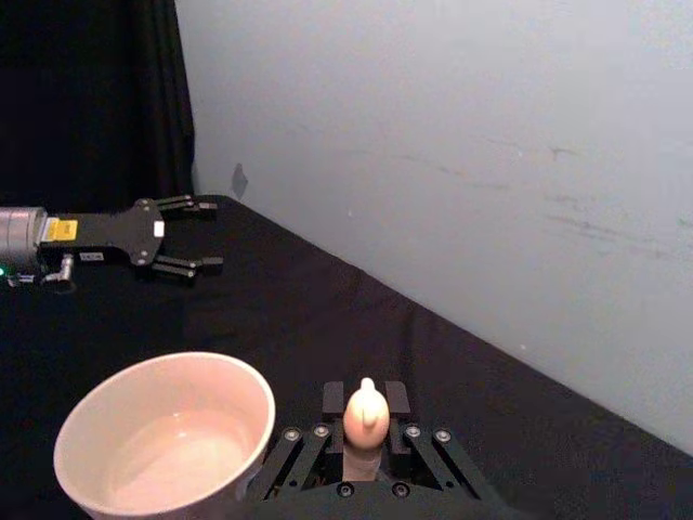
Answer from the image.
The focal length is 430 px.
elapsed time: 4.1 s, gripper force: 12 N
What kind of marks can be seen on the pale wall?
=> The wall has faint dark scuffs and scratches on it.
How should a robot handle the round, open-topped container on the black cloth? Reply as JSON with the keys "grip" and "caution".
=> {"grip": "hold it gently by the rim or with support on both sides", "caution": "keep it level and set it down softly in case it is breakable"}
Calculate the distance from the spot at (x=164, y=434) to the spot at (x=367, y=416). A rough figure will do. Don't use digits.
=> Two hundred forty-eight millimetres
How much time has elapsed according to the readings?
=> The elapsed time is 4.1 s.
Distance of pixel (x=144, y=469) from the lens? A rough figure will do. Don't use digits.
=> Two hundred ninety-nine millimetres
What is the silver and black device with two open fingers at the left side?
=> A robot arm's gripper
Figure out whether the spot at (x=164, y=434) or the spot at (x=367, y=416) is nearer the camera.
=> The spot at (x=367, y=416)
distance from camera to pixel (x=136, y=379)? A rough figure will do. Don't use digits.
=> Three hundred sixteen millimetres
